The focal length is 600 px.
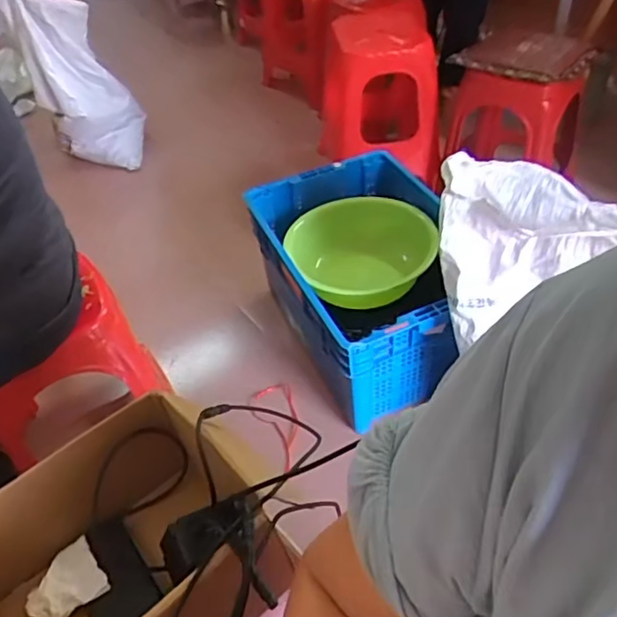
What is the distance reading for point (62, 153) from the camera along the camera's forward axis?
2110mm

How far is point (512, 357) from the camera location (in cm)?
24.1

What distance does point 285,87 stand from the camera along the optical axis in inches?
103.49

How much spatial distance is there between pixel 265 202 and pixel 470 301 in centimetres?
64.4

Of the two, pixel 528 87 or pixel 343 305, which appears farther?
pixel 528 87

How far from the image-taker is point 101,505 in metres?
0.713

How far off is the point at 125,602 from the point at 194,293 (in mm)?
1632

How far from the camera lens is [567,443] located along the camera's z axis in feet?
0.692

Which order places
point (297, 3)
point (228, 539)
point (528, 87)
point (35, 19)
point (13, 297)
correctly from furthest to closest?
point (297, 3)
point (35, 19)
point (528, 87)
point (13, 297)
point (228, 539)

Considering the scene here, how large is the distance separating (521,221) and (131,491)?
2.433ft

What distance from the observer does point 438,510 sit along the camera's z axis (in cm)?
25.6

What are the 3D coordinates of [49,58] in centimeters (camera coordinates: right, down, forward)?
(-83.9, -81.0, 193.2)

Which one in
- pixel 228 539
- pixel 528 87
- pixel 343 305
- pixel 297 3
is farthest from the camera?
pixel 297 3

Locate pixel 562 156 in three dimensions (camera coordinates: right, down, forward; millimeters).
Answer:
(720, -432, 1687)

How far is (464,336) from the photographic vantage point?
1.041 metres

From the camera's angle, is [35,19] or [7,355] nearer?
[7,355]

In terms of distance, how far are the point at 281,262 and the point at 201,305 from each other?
0.943 metres

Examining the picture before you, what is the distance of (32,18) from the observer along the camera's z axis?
181.1 cm

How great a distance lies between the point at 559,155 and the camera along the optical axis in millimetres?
1681

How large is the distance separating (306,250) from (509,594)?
1.138 m

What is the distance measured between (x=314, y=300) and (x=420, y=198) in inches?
22.37

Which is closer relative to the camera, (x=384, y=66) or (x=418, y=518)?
(x=418, y=518)

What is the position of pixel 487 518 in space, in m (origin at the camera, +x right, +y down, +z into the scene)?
(0.072, 0.085, 0.241)
